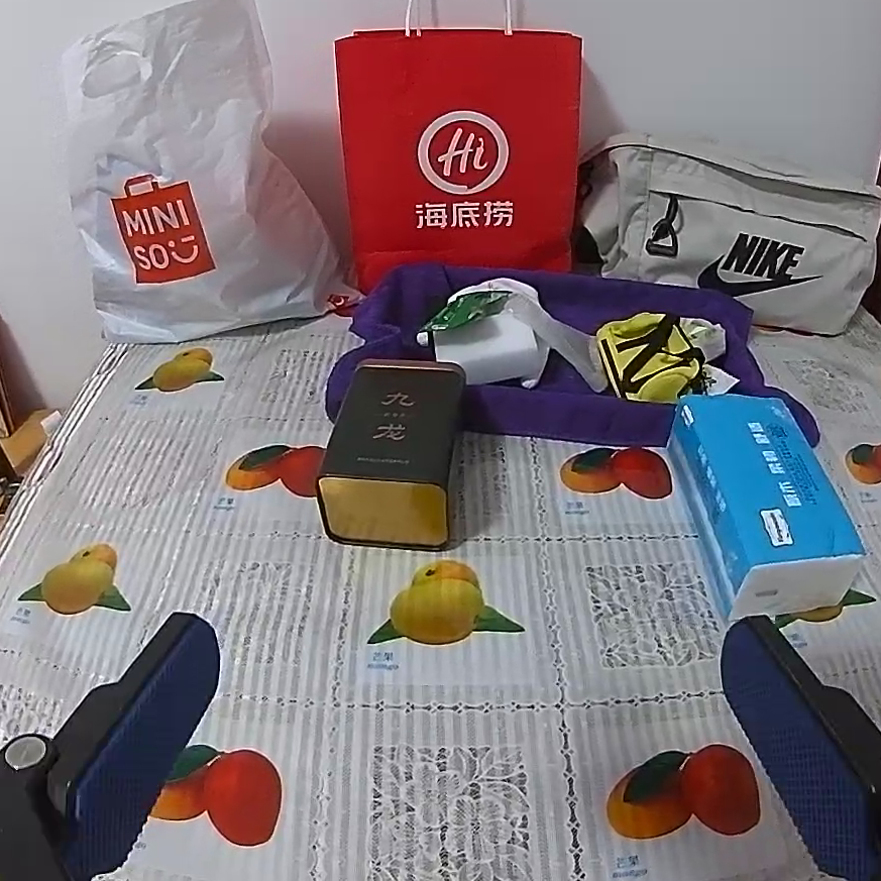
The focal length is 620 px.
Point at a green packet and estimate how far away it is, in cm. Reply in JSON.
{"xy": [460, 310], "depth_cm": 50.6}
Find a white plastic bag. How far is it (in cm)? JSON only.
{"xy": [203, 237], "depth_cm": 48.2}
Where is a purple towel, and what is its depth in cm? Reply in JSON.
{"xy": [567, 411], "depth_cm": 45.9}
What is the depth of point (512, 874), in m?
0.241
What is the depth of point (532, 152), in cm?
54.7
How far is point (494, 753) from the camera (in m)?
0.290
